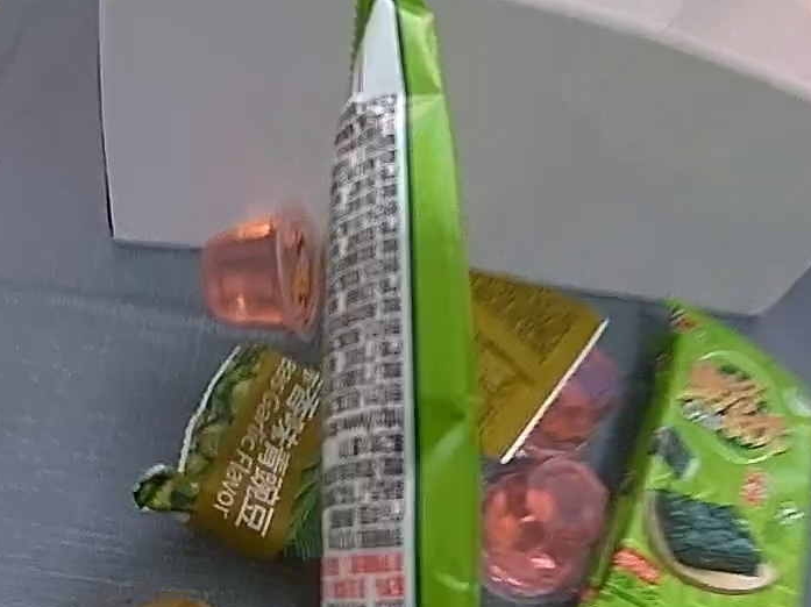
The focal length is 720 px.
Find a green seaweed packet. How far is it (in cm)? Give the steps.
Pixel: (400, 404)
Opposite edges: (320, 520), (479, 520)
Size in the image = 479 - 320 = 159 px
True size ≈ 1.7 cm
Distance from the camera = focal length * true size / size in the image = 720 * 1.7 / 159 = 7.7 cm
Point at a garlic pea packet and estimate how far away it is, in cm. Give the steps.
Pixel: (255, 457)
Opposite edges: (215, 539), (296, 359)
Size in the image = sqrt((296 - 215)^2 + (539 - 359)^2) = 197 px
True size ≈ 5.6 cm
Distance from the camera = focal length * true size / size in the image = 720 * 5.6 / 197 = 20.5 cm
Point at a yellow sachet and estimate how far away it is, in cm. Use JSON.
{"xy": [530, 347], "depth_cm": 21.6}
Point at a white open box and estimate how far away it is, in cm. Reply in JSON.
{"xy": [511, 101], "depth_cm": 19.8}
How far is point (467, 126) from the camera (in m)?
0.205
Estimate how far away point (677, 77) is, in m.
0.187
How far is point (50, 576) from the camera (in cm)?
18.0
